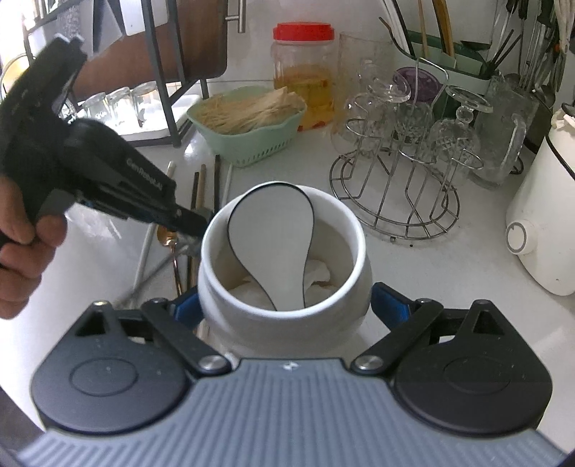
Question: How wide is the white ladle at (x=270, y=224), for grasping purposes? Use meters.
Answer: 0.036 m.

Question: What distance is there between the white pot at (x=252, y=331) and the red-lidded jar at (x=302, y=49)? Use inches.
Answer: 14.5 in.

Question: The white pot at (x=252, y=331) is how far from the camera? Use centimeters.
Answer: 8.7 cm.

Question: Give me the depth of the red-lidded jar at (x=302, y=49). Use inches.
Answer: 12.6 in.

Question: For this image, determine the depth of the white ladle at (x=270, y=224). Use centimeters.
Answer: 11.8 cm.

